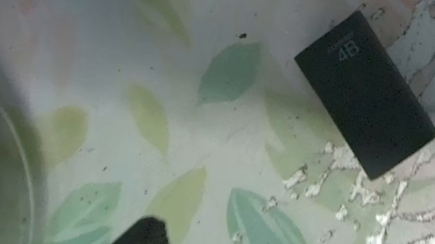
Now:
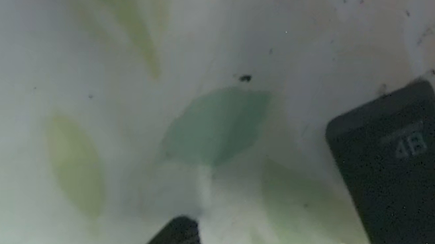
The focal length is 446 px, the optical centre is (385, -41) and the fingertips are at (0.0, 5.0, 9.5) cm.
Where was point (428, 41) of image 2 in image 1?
out of view
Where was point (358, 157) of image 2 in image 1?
[315, 66]
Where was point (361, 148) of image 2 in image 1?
[316, 59]
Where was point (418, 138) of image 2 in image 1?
[352, 44]
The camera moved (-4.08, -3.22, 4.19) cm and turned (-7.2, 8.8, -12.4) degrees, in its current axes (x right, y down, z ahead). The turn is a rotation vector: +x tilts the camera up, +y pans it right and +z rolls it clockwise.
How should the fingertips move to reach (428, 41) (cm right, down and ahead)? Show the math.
Match in image 1: out of view, so can't triangulate
Depth by eye ~ 10.0 cm
Right of the camera = (x - centre x) * depth / focal length = (428 - 385) * 10.0 / 446 = 1.0 cm
Down from the camera = (y - centre y) * depth / focal length = (41 - (-41)) * 10.0 / 446 = 1.8 cm
From the fingertips = (right, down, depth) - fingertips = (1.0, 1.8, 10.0) - (0.0, 5.0, 9.5) = (1.0, -3.2, 0.5) cm
Between the fingers? no
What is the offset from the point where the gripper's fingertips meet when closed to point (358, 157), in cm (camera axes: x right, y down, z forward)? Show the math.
Match in image 1: (315, 66)
Lens distortion: small
Without the rotation = (315, 66) rotated by (7.2, -8.8, 12.4) degrees = (229, -14)
Disparity in y = -14 - 157 = -171 px
Pixels from centre = -14 - (-41) = 27 px
Depth = (focal length * move down - pixels from centre * move ahead) / disparity = (446 * (-3.22) - 27 * 4.19) / (-171) = (-1436.12 - 113.13) / (-171) = -1549.25 / (-171) = 9.1 cm
Right of the camera ~ -0.6 cm
Down from the camera ~ 3.8 cm
From the fingertips = (right, down, depth) - fingertips = (-0.6, 3.8, 9.1) - (0.0, 5.0, 9.5) = (-0.6, -1.2, -0.4) cm
Between the fingers? maybe
